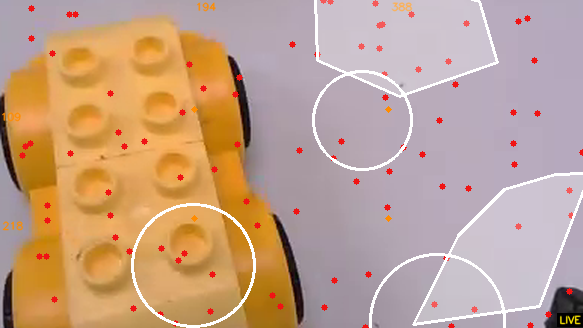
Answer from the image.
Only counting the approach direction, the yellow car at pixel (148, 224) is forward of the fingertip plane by 2.3 centimeters.
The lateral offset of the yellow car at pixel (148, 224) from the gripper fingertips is 2.1 centimeters left.
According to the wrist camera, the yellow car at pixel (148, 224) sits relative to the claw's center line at 0.3 centimeters up.
